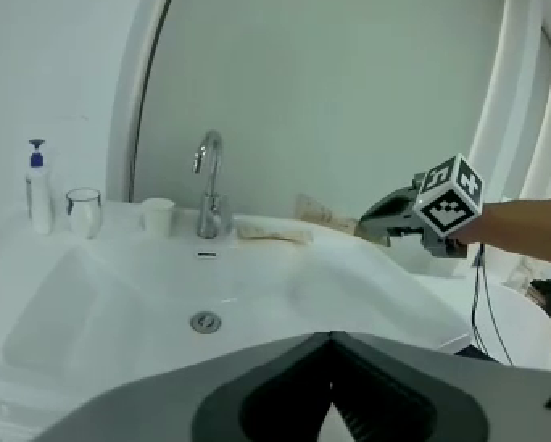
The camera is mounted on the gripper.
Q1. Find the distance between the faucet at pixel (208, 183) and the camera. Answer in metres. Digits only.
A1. 0.571

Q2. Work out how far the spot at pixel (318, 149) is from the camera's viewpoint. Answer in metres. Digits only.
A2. 0.846

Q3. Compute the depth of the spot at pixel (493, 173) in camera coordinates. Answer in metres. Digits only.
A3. 0.970

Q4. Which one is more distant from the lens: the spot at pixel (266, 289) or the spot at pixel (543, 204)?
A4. spot at pixel (266, 289)

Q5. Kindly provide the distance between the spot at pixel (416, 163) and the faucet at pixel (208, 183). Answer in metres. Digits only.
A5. 0.934

